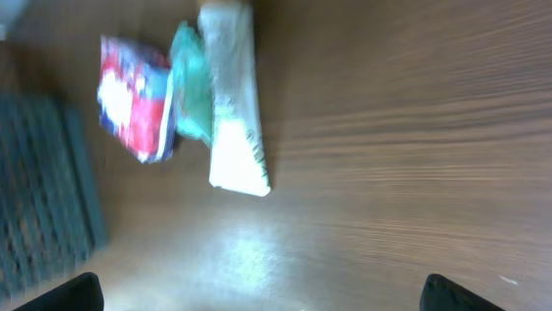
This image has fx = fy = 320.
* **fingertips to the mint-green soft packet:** 28.5 cm.
